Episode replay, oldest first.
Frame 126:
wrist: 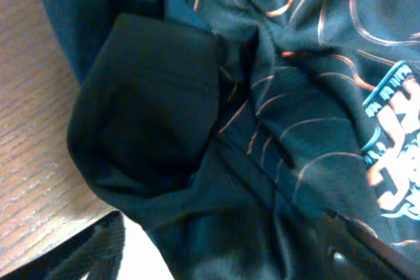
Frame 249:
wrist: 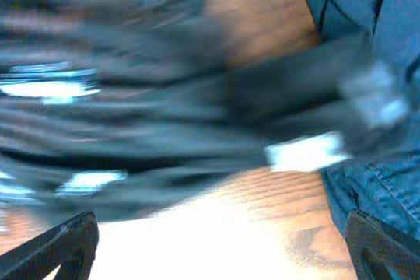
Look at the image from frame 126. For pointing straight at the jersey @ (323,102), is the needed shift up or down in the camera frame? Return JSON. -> {"result": "up"}
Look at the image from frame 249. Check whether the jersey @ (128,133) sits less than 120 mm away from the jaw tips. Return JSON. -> {"result": false}
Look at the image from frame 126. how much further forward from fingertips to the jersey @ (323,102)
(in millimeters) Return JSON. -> {"result_mm": 33}
